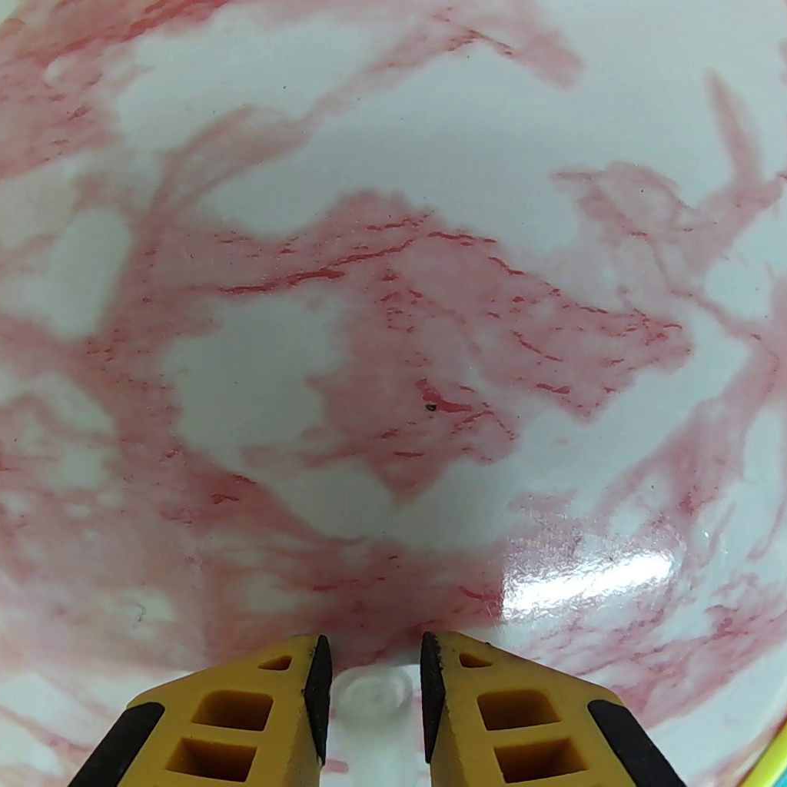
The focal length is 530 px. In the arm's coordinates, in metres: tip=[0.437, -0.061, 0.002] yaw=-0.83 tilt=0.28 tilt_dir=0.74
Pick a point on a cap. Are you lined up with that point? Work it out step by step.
Cap: at (374, 695)
Spot straight below the gripper: (344, 637)
Error right in the image ≈ 0.006 m
Error up in the image ≈ -0.014 m
Image right, in the arm's axes = (cos(yaw), sin(yaw)) = (cos(-0.83), sin(-0.83)) = (0.675, -0.738)
Image up, in the arm's axes = (-sin(yaw), cos(yaw)) = (0.738, 0.675)
Move = error right · image right + error up · image up = 0.006 · (0.675, -0.738) + (-0.014) · (0.738, 0.675) = (-0.006, -0.014) m
Target = tip + move = (0.437, -0.061) + (-0.006, -0.014) = (0.431, -0.075) m
Distance to move = √((-0.006)² + (-0.014)²) = 0.015 m
Lined up (within 0.02 m)? 0.015 < 0.02, so yes
